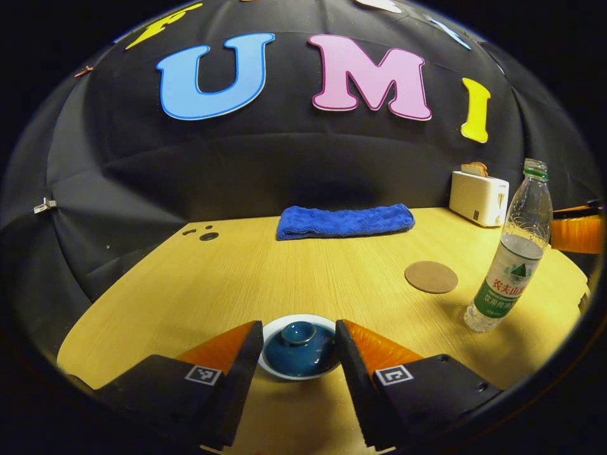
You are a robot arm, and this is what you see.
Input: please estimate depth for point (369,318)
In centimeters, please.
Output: 21.3 cm
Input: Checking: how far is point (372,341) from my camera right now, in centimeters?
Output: 10.1 cm
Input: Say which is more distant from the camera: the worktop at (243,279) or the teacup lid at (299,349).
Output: the worktop
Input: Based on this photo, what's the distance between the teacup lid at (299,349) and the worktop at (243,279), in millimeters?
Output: 220 mm
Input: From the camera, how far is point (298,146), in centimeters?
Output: 47.0 cm
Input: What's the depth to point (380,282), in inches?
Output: 11.0 in
